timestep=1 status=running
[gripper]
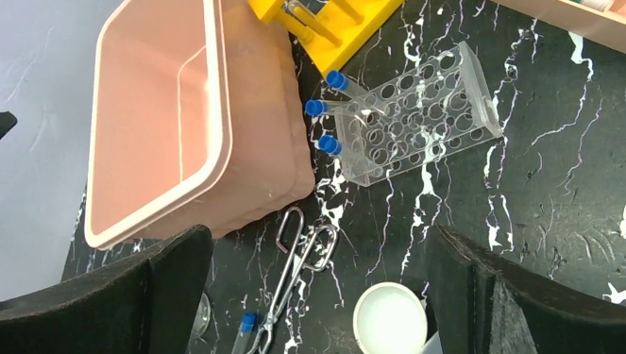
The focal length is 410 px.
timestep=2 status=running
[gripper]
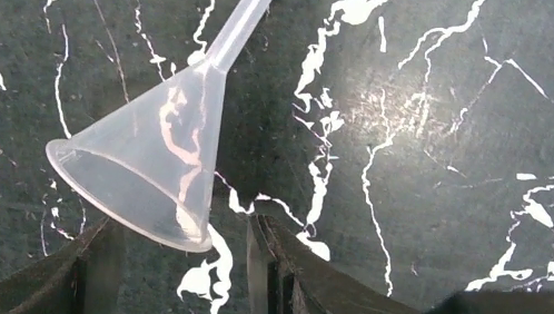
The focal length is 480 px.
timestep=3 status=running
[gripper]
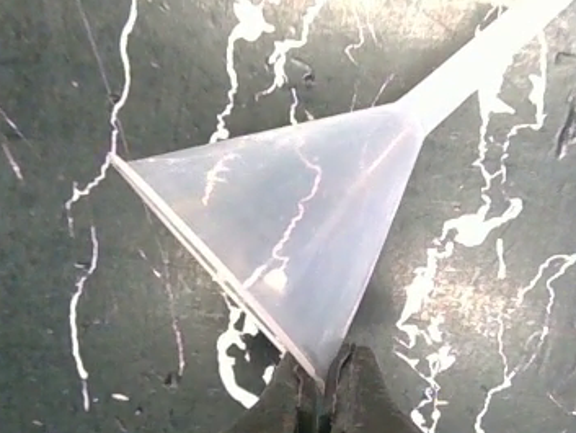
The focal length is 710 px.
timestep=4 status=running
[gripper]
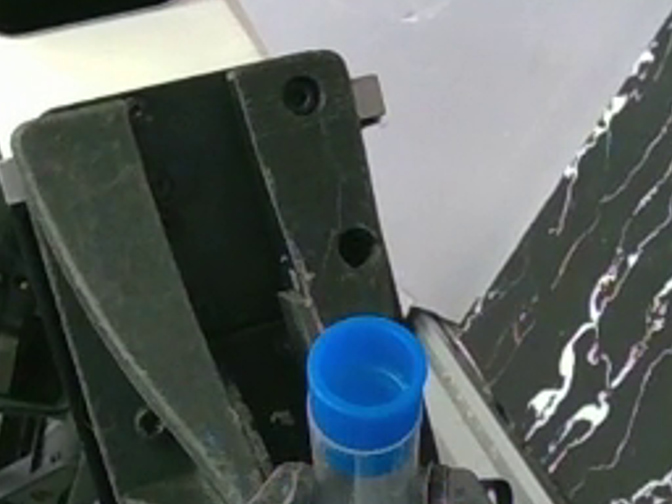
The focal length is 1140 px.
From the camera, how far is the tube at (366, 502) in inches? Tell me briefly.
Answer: Close to 5.6in.
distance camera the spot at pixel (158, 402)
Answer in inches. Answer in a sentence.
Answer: I'd say 7.8in.
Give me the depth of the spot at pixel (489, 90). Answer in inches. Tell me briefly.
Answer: 29.1in or so.
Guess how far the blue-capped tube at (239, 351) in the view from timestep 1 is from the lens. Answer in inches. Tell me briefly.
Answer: 17.4in from the camera.
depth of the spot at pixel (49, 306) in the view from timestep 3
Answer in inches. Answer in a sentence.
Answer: The depth is 8.0in.
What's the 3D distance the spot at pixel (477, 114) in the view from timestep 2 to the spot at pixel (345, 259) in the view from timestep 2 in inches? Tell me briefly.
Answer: Looks like 2.9in.
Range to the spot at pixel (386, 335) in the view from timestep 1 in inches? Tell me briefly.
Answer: Depth: 12.9in.
